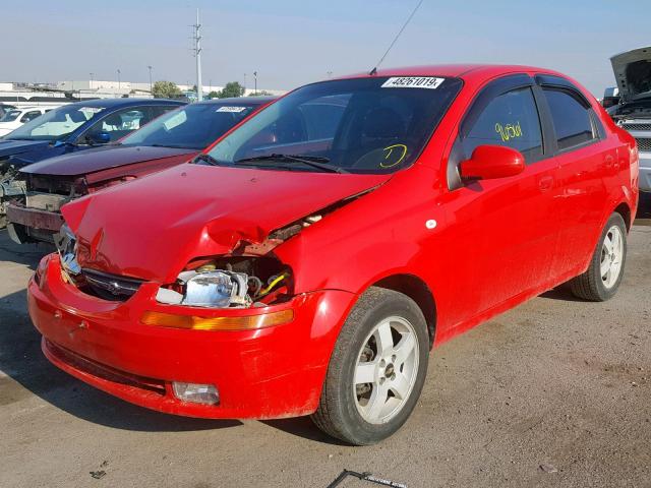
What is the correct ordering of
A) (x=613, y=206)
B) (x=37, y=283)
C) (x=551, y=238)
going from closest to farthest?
(x=37, y=283)
(x=551, y=238)
(x=613, y=206)

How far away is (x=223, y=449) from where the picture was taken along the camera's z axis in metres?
2.96

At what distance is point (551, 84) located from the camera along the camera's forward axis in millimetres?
4348

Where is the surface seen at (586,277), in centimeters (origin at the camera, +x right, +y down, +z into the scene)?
(192, 24, 483)

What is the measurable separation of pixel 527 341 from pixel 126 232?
2.67 m

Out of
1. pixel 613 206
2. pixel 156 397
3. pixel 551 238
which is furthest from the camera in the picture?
pixel 613 206

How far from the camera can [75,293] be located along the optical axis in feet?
9.96

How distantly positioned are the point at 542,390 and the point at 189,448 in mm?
1887

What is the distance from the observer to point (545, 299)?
5.16 m

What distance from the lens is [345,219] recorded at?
2.84 m

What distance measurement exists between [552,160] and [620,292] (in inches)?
76.4

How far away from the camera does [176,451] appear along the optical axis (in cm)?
295

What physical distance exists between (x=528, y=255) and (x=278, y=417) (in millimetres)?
1903

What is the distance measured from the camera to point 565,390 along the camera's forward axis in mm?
3553

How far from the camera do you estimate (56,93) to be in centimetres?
3162

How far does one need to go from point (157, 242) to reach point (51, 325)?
2.30 ft

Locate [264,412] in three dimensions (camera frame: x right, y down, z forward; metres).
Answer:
(-0.25, 0.68, 2.66)

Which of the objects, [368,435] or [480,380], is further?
[480,380]

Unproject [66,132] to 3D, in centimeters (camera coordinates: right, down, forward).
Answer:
(-338, -145, 856)

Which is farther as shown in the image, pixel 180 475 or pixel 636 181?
pixel 636 181

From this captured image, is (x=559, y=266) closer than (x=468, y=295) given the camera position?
No

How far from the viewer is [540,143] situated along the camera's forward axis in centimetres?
400

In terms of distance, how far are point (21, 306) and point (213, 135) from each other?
2.56 meters
